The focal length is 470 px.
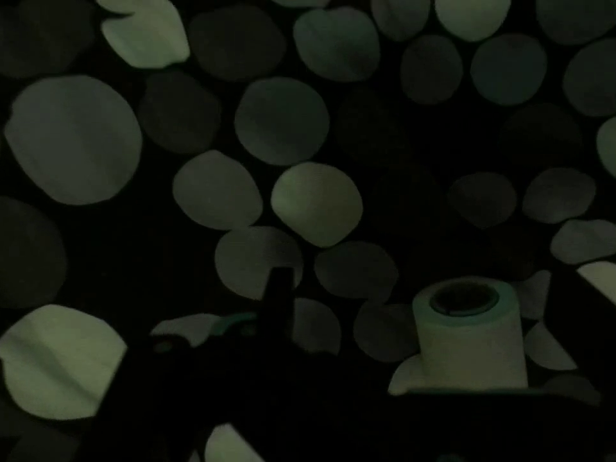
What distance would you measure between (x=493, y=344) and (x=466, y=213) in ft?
0.26

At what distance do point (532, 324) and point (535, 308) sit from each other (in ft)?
0.04

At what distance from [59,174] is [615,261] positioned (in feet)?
1.16

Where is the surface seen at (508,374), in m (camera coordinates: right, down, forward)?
(0.116, 0.083, 0.268)

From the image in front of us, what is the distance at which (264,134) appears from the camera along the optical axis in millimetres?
286

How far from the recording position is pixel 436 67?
0.883ft

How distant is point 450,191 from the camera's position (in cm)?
28.5

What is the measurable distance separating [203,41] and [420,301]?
20.3 cm

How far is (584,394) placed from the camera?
0.31 meters

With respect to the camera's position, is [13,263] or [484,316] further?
[13,263]

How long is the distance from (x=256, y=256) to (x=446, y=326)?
123mm

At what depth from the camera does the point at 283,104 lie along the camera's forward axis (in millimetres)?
281

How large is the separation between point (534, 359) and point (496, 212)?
0.349ft

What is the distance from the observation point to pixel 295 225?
11.75 inches

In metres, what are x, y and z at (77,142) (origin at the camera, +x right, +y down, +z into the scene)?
(-0.141, -0.054, 0.298)

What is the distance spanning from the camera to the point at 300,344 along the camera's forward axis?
31.3cm

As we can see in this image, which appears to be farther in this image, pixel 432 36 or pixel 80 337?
pixel 80 337

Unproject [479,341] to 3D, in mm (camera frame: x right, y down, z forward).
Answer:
(96, 62, 259)

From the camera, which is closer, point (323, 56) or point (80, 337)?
point (323, 56)

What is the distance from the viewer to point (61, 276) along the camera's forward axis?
0.32 m

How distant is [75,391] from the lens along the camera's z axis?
1.112 feet
